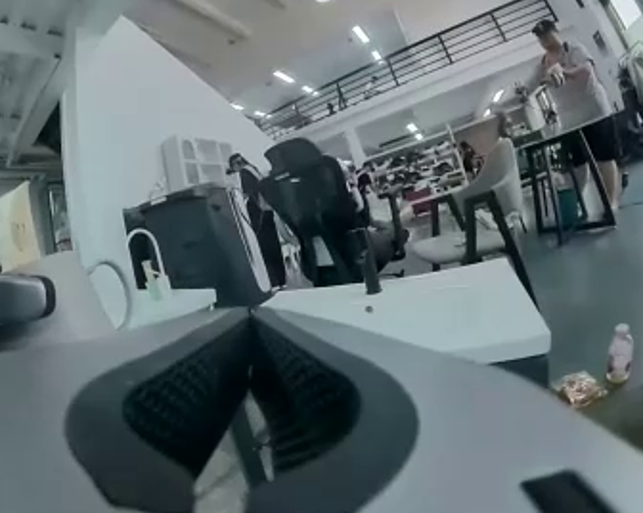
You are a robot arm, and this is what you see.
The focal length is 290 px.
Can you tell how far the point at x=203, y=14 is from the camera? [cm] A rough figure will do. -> 459
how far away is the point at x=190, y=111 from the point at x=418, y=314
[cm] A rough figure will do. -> 375
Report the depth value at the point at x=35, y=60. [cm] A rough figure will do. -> 133
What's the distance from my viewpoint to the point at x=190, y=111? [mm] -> 3181
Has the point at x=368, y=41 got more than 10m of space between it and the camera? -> nope
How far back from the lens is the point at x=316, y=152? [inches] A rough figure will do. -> 49
